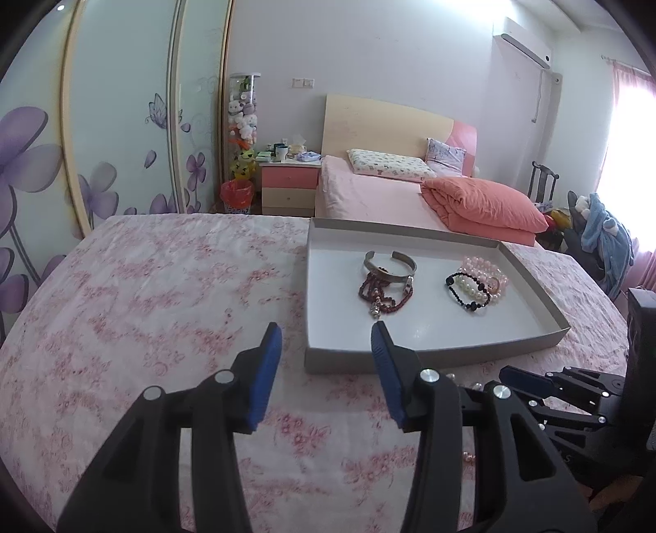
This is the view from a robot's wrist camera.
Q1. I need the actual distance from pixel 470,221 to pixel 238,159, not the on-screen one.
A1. Somewhere around 1.737m.

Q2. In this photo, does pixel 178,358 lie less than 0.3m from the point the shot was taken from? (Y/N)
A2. Y

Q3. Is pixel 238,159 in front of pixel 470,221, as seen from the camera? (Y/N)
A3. N

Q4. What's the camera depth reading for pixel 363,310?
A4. Somewhere near 0.251m.

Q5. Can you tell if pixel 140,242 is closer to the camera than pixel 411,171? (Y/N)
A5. Y

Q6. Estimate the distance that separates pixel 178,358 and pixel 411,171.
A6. Around 1.858m, point to point.

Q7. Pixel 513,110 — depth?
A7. I'd say 1.761m.

